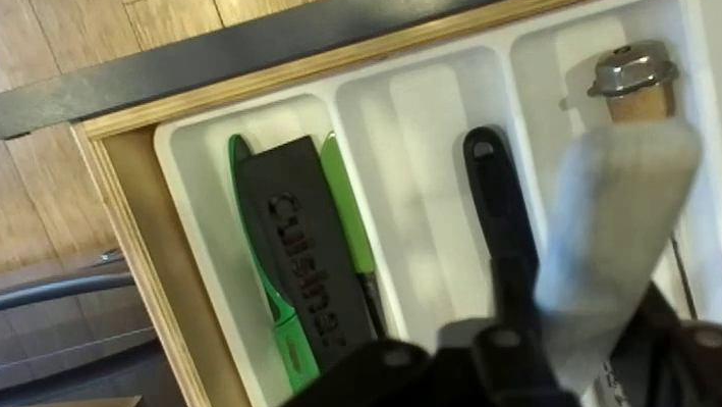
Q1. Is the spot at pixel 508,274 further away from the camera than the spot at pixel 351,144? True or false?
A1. false

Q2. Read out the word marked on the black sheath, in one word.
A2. Cuisinart

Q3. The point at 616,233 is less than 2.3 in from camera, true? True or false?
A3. false

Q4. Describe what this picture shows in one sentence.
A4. An open wooden drawer with a white divided tray holds green knives, a black sheath, a black-handled item and other utensils, with a blurry pale object and dark gripper parts in front.

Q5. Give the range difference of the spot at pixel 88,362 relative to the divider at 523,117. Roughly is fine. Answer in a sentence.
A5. The spot at pixel 88,362 sits 17 in further back.

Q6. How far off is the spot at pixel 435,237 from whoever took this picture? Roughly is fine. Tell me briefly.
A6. 18 in from the camera.

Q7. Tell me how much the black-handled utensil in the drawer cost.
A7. I can't tell from the photo what it cost.

